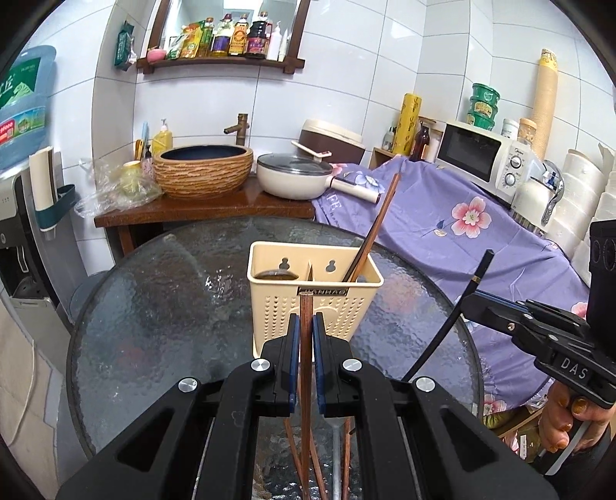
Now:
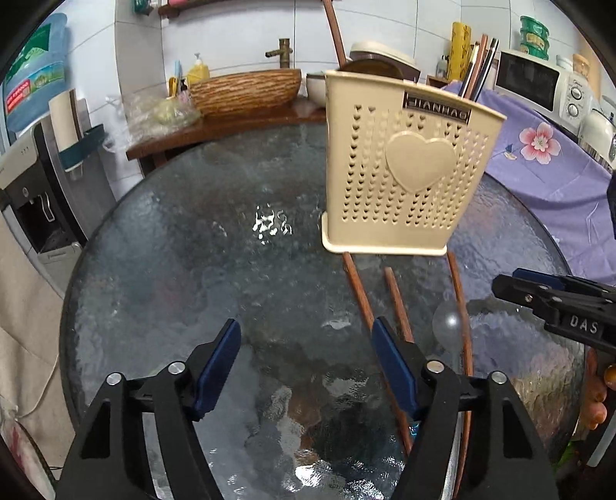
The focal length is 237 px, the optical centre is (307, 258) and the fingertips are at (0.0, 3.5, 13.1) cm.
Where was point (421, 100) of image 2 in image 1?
[309, 289]
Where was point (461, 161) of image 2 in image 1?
[343, 314]
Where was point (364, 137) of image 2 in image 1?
[272, 310]
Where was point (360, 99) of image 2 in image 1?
[269, 293]
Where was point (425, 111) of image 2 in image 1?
[313, 294]
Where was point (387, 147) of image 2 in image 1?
[288, 314]
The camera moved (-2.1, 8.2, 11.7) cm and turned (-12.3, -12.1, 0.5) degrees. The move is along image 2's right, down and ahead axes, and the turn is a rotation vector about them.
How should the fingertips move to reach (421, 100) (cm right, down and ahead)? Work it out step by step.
Same point in image 1: (309, 289)
Lens distortion: too large to triangulate
Depth by eye: about 11.3 cm
Right of the camera: about 7.3 cm
Down from the camera: about -10.2 cm
Offset = (right, down, depth) - fingertips = (7.3, -10.2, 11.3) - (0.0, 3.5, 13.1) = (7.3, -13.7, -1.8) cm
Between the fingers? no
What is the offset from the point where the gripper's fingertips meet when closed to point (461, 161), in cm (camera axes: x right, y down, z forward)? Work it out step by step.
Same point in image 1: (343, 314)
Lens distortion: too large to triangulate
Depth by eye: about 14.3 cm
Right of the camera: about 11.8 cm
Down from the camera: about -7.5 cm
Offset = (right, down, depth) - fingertips = (11.8, -7.5, 14.3) - (0.0, 3.5, 13.1) = (11.8, -11.0, 1.2) cm
Between the fingers? no
